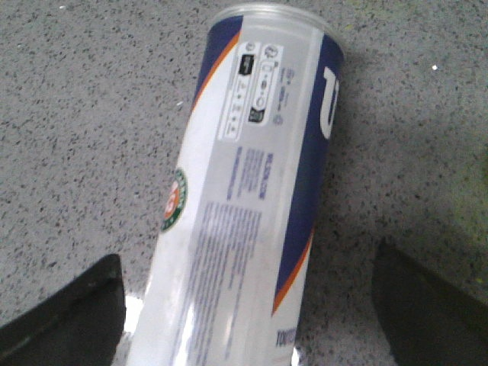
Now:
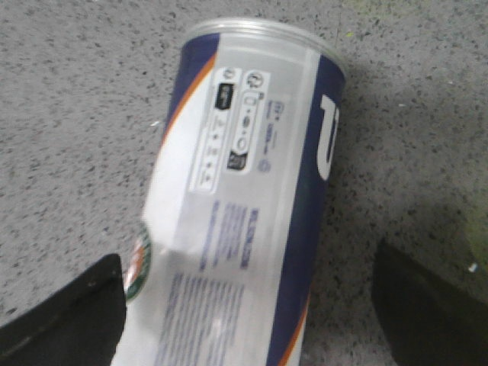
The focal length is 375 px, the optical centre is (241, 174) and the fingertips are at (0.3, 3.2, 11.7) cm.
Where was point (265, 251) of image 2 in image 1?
[278, 186]
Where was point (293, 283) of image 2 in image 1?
[300, 214]
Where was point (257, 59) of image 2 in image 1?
[273, 35]
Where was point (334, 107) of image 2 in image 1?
[334, 78]
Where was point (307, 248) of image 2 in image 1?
[311, 190]
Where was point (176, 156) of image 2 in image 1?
[207, 114]
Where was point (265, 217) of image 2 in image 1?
[278, 160]
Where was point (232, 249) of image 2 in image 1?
[252, 184]
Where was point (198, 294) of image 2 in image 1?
[226, 217]
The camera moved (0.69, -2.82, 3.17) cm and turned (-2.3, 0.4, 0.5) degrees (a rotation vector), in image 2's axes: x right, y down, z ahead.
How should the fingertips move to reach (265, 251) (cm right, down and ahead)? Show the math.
Match in image 1: (278, 186)
Lens distortion: small
Corrected for the turn = (278, 186) rotated by (2.3, -0.4, -0.5) degrees = (275, 171)
Parallax in y = 171 - 251 = -80 px
Pixels from centre = 171 - 174 = -3 px
Depth = (focal length * move down - pixels from centre * move ahead) / parallax = (375 * (-2.82) - (-3) * 3.17) / (-80) = (-1057.5 - (-9.51)) / (-80) = -1047.99 / (-80) = 13.1 cm
Right of the camera = (x - centre x) * depth / focal length = (265 - 241) * 13.1 / 375 = 0.8 cm
Down from the camera = (y - centre y) * depth / focal length = (251 - 174) * 13.1 / 375 = 2.7 cm
From the fingertips = (right, down, depth) - fingertips = (0.8, 2.7, 13.1) - (0.3, 3.2, 11.7) = (0.5, -0.5, 1.4) cm
Would closing now pinch that exact spot? no
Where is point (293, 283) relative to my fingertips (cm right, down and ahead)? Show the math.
Match in image 1: (300, 214)
Lens distortion: small
Corrected for the turn = (300, 214) rotated by (2.3, -0.4, -0.5) degrees = (297, 198)
Parallax in y = 198 - 283 = -85 px
Pixels from centre = 198 - 174 = 24 px
Depth = (focal length * move down - pixels from centre * move ahead) / parallax = (375 * (-2.82) - 24 * 3.17) / (-85) = (-1057.5 - 76.08) / (-85) = -1133.58 / (-85) = 13.3 cm
Right of the camera = (x - centre x) * depth / focal length = (293 - 241) * 13.3 / 375 = 1.8 cm
Down from the camera = (y - centre y) * depth / focal length = (283 - 174) * 13.3 / 375 = 3.9 cm
From the fingertips = (right, down, depth) - fingertips = (1.8, 3.9, 13.3) - (0.3, 3.2, 11.7) = (1.5, 0.7, 1.6) cm
Would closing now pinch that exact spot? maybe
